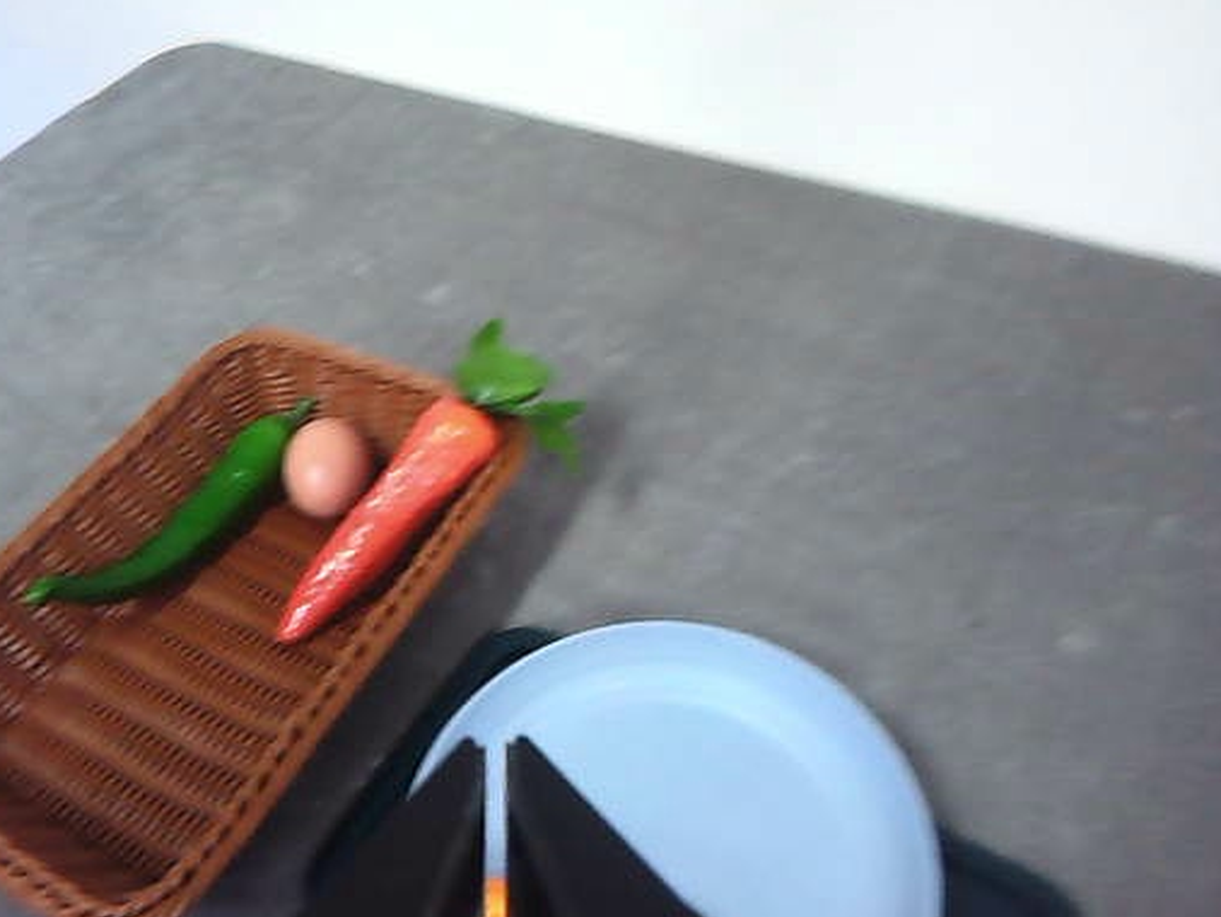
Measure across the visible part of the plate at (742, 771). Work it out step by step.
Real size ≈ 18.7 cm
Edges: (517, 664), (940, 916)
Apparent size = sqrt((940 - 517)^2 + (916 - 664)^2) = 492 px
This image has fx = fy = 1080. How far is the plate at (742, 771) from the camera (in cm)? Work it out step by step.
Distance = focal length * real size / apparent size = 1080 * 18.7 / 492 = 41.0 cm
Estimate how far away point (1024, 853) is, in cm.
42.5
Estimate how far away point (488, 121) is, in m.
0.839
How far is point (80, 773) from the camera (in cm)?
49.1
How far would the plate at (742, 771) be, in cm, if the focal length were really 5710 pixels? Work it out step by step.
Distance = focal length * real size / apparent size = 5710 * 18.7 / 492 = 217.0 cm
